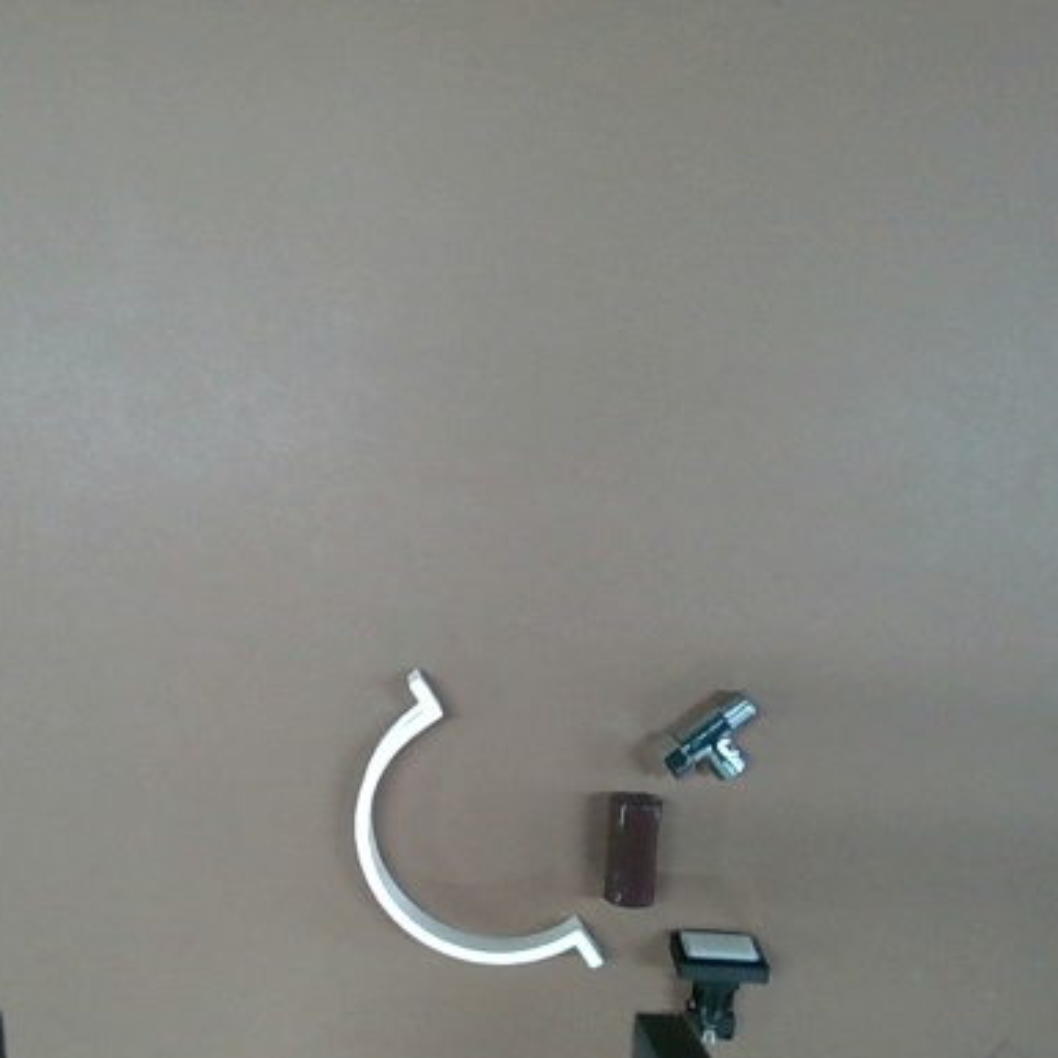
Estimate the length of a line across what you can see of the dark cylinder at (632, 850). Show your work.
Real size ≈ 6.5 cm
Edges: (630, 906), (635, 793)
Size in the image = √((635 - 630)² + (906 - 793)²) = 113 px
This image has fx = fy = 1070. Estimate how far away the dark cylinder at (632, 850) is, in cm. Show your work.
Depth = focal length · real size / size in the image = 1070 · 6.5 / 113 = 61.5 cm
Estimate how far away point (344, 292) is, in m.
0.592
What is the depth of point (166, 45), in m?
0.579
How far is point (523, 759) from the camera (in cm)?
62.3
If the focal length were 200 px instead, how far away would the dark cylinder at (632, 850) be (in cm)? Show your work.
Depth = focal length · real size / size in the image = 200 · 6.5 / 113 = 11.5 cm
